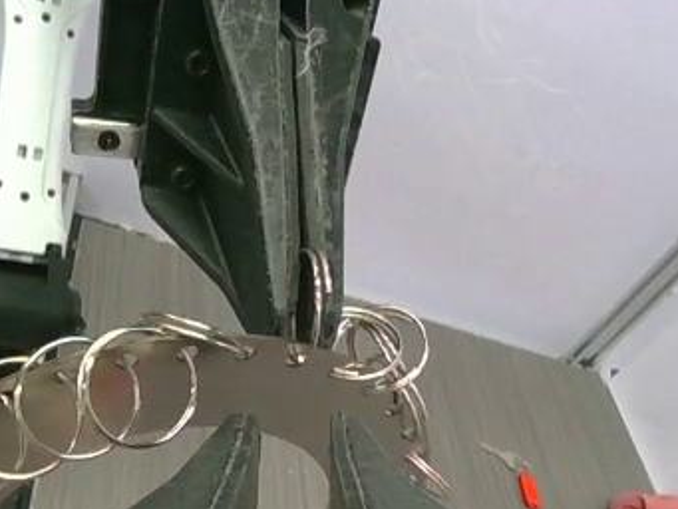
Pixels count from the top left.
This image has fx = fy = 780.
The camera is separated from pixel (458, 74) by 32.8 inches.
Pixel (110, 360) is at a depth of 5.6 inches.
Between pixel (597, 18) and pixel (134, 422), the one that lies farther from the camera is pixel (597, 18).
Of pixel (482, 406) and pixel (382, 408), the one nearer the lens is pixel (382, 408).
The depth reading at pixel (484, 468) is 31.8 inches.
